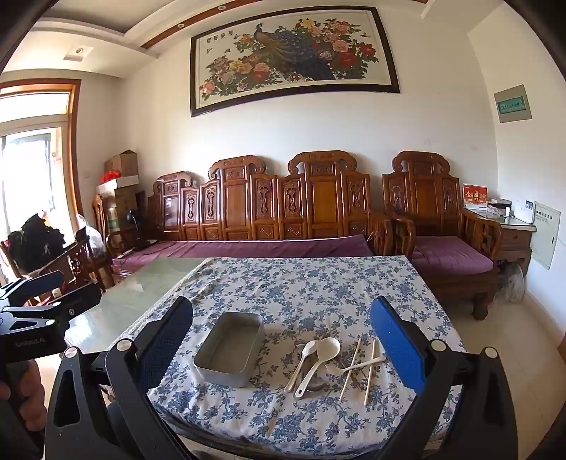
Input: What is the true 3D distance from pixel (338,205) to pixel (170,339), in m? Answer in a sentence.
Output: The direct distance between pixel (338,205) and pixel (170,339) works out to 1.57m.
Input: Depth reading at pixel (321,351), in m? Answer in a sentence.
Output: Measured from the camera, pixel (321,351) is 0.45m away.
Input: Which lies at the greater depth: pixel (279,136) or pixel (170,339)? Answer in a sentence.
Output: Measured from the camera, the farther of pixel (279,136) and pixel (170,339) is pixel (279,136).
Input: What is the depth value of pixel (338,205), in m? Answer in a sentence.
Output: The distance between the lens and pixel (338,205) is 1.55m.
Input: Given pixel (373,147) and pixel (146,173), return the one closer to the camera. Answer in a sentence.
Output: Between pixel (373,147) and pixel (146,173), the lens is nearest to pixel (373,147).
Input: From this vantage point, how far off is pixel (222,184), in m? Answer in a sentence.
Output: From where the picture was taken, pixel (222,184) is about 1.75m away.
